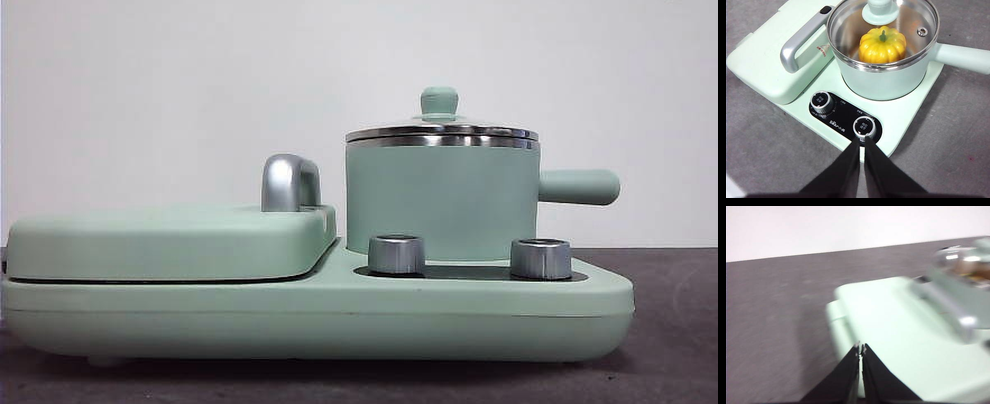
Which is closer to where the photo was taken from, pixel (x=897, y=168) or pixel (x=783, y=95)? pixel (x=897, y=168)
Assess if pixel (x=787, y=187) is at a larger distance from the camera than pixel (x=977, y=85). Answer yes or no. no
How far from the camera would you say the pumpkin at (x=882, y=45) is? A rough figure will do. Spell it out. twenty-nine centimetres
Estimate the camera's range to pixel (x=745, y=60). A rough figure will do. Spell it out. thirty-four centimetres
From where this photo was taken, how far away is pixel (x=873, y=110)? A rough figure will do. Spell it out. thirty centimetres
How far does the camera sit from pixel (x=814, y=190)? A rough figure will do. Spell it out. seven centimetres
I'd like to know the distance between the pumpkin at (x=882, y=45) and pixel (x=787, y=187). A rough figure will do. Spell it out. twenty-eight centimetres
